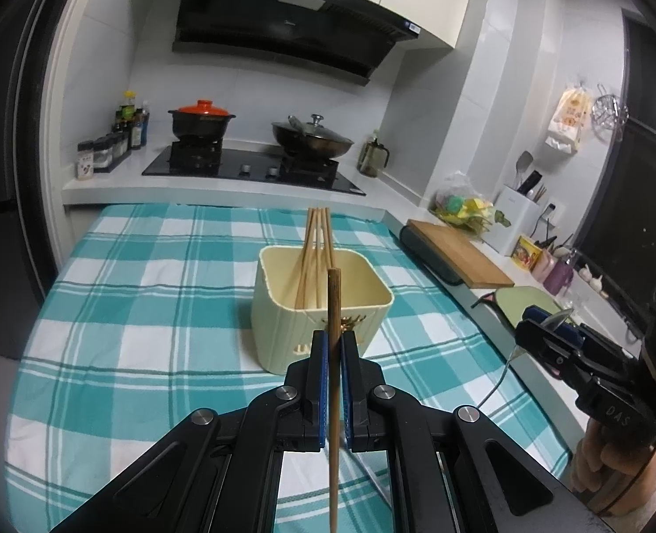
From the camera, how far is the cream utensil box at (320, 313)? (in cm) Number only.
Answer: 28.7
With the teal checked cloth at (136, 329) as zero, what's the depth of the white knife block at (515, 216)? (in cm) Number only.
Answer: 50.4
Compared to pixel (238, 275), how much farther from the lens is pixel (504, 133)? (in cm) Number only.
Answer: 32.7
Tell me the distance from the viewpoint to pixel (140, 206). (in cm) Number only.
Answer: 57.6
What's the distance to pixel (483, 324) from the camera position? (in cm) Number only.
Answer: 51.9
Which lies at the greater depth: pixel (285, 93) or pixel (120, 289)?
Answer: pixel (285, 93)
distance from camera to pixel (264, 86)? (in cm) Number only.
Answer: 98.1
